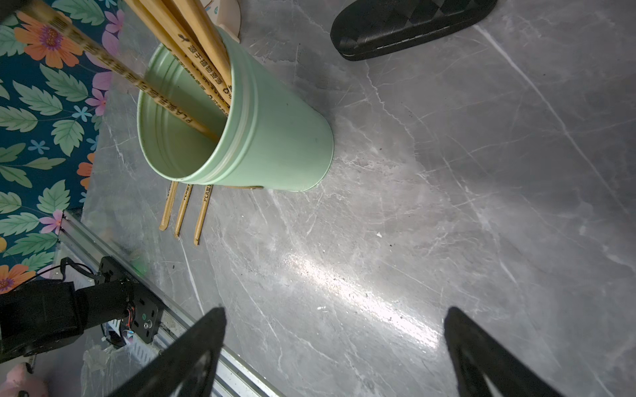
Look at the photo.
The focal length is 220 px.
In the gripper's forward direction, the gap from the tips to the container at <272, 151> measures 10.7 cm.
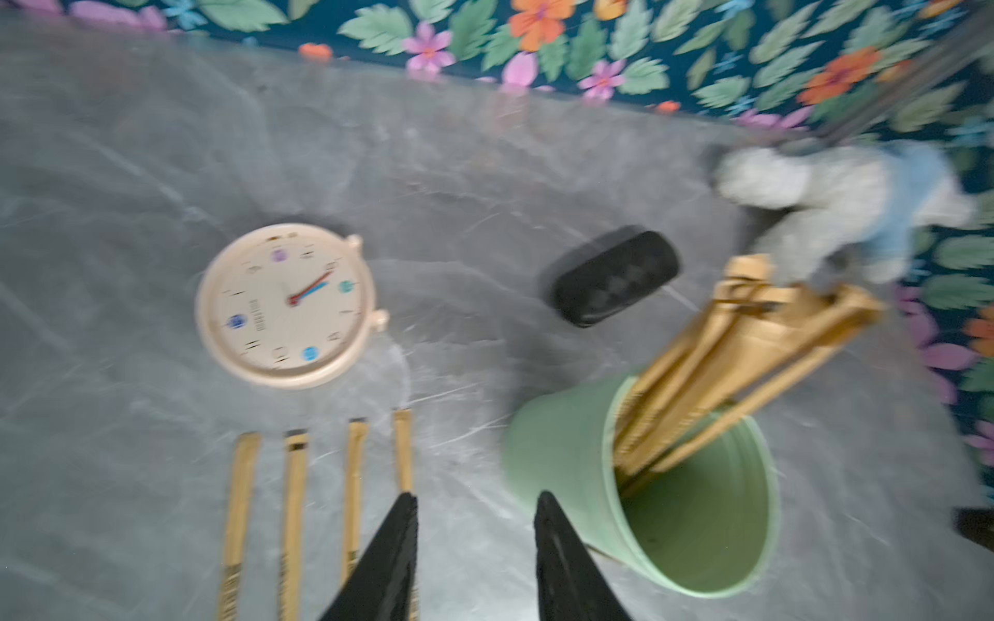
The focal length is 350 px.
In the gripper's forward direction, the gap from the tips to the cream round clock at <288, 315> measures 18.1 cm.
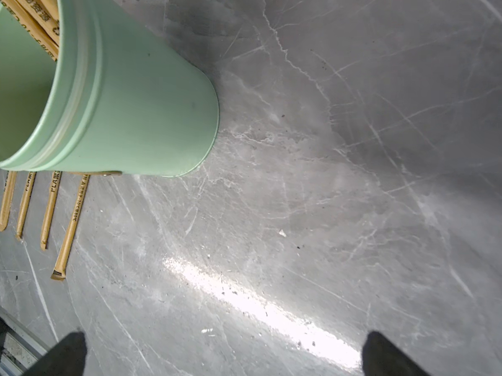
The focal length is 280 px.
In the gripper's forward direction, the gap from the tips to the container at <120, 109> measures 8.9 cm.
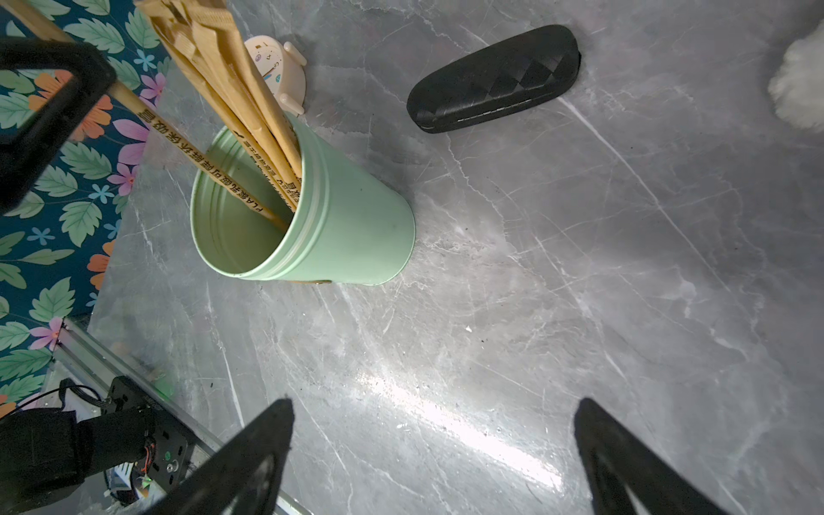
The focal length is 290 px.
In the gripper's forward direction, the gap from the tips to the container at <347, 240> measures 13.0 cm.
